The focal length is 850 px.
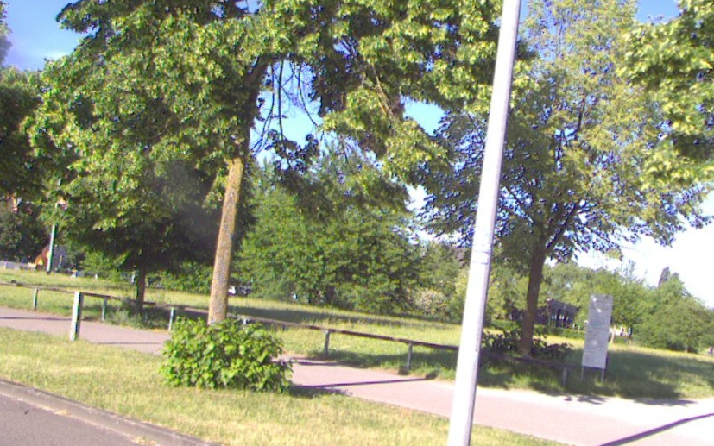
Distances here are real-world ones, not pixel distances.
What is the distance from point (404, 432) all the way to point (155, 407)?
2.86m

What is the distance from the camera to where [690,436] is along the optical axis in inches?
486

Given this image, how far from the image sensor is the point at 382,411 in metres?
11.6

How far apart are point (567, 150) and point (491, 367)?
15.5 ft

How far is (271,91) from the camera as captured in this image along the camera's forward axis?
415 inches

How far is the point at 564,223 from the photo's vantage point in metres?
18.3

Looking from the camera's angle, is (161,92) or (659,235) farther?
(659,235)

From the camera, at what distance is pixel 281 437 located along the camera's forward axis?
27.9 ft

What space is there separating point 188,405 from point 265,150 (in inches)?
173

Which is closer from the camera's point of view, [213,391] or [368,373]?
[213,391]

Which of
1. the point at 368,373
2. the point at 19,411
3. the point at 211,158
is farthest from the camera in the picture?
the point at 368,373

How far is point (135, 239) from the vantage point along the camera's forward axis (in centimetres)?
2207

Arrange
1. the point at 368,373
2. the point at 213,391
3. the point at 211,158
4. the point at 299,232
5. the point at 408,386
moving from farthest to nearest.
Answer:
1. the point at 299,232
2. the point at 368,373
3. the point at 408,386
4. the point at 211,158
5. the point at 213,391

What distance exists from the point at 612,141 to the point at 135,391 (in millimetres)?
9389

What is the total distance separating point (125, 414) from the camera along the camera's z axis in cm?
871

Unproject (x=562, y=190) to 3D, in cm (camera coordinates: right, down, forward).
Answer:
(369, -55, 1533)

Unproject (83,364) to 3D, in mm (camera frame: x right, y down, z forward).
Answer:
(-4271, 2133, 13253)

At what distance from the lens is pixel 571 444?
10.5 metres

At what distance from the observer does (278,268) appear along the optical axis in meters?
49.6

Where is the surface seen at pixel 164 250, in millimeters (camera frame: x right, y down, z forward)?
(-5660, 808, 25215)

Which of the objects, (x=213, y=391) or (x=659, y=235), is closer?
(x=213, y=391)

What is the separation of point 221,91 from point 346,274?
41123 millimetres

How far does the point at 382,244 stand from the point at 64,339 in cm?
3283
